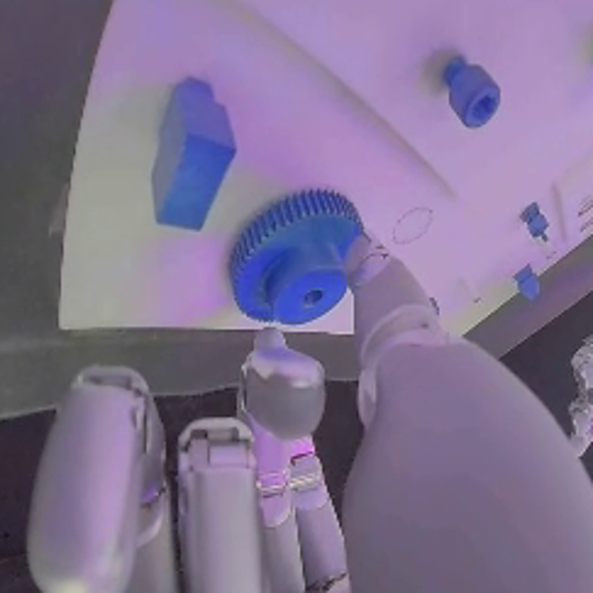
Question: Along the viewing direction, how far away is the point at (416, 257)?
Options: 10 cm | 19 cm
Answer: 19 cm

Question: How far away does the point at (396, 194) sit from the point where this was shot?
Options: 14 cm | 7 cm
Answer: 14 cm

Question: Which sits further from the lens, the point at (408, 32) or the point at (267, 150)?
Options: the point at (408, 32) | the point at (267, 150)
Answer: the point at (267, 150)

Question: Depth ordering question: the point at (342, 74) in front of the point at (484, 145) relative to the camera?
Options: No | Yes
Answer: Yes

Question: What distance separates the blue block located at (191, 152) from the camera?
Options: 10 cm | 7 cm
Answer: 7 cm

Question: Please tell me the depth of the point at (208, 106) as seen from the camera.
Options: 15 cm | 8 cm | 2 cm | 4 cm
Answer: 8 cm

